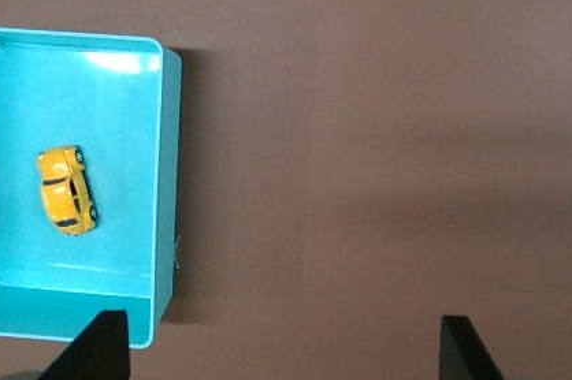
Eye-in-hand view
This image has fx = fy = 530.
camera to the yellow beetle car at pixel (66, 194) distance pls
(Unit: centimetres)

59.7 cm

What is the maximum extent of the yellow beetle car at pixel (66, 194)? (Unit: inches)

4.1 in

